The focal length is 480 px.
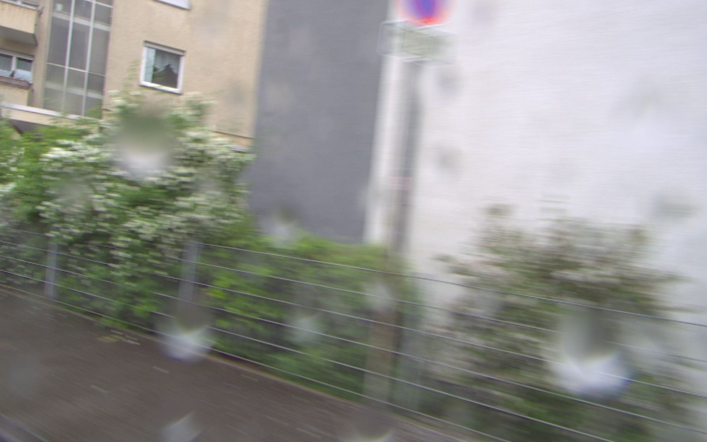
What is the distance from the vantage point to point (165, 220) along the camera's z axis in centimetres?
500

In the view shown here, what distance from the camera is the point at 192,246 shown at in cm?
487

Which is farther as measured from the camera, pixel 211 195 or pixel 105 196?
pixel 105 196

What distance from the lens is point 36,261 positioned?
6854 millimetres

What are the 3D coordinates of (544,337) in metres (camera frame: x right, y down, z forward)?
(1.39, 0.82, 3.54)

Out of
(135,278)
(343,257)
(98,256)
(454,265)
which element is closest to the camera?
(454,265)

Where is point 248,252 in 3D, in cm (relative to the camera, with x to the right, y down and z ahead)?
(-111, 32, 492)

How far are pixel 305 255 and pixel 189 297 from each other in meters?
1.33

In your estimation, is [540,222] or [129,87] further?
[129,87]

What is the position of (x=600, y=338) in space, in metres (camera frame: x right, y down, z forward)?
(1.87, 0.86, 3.71)

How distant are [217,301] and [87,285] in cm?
218

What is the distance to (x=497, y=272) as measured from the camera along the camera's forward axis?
12.6 ft

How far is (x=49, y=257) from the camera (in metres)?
6.14

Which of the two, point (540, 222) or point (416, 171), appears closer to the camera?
point (540, 222)

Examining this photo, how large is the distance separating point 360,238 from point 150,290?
2632 millimetres

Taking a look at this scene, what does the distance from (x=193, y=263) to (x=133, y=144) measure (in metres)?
1.67

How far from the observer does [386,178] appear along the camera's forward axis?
20.1 feet

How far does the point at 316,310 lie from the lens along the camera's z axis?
4644 mm

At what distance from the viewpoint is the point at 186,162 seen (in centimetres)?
488

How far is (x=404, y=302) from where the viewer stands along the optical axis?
4330 mm

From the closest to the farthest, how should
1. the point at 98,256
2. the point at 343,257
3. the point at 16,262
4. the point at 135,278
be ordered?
the point at 343,257
the point at 135,278
the point at 98,256
the point at 16,262

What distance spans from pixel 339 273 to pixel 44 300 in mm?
4526

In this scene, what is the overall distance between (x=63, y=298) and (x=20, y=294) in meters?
0.73
